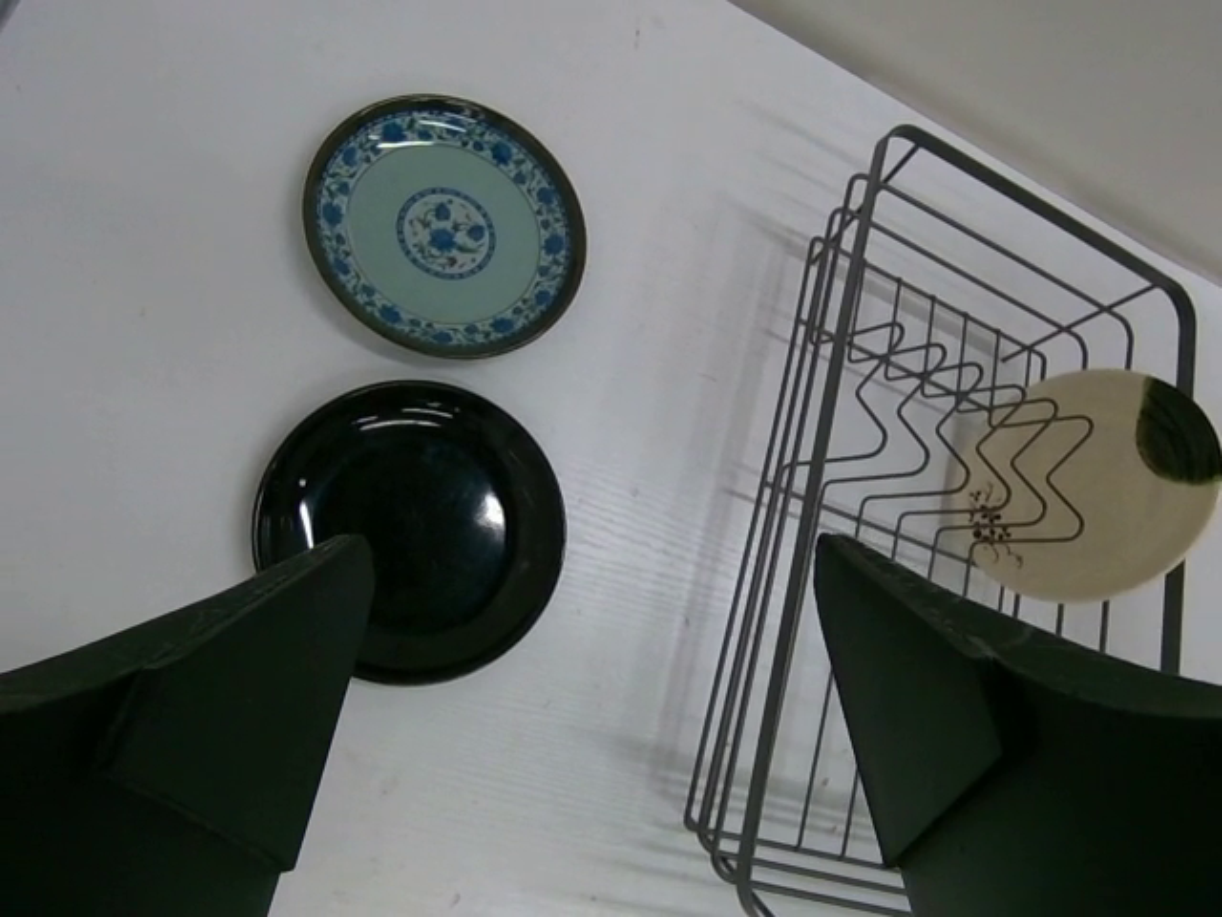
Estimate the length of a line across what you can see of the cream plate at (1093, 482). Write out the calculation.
True span ≈ 14.9 cm
Opposite edges: (1063, 603), (1105, 369)
Apparent span = √((1105 - 1063)² + (603 - 369)²) = 238 px
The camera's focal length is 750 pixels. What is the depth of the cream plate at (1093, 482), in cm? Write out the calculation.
Distance = focal length × true span / apparent span = 750 × 14.9 / 238 = 47.0 cm
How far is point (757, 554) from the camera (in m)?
0.449
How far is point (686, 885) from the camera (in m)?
0.403
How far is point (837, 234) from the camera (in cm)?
48.4
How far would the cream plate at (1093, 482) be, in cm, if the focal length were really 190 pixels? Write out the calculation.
Distance = focal length × true span / apparent span = 190 × 14.9 / 238 = 11.9 cm
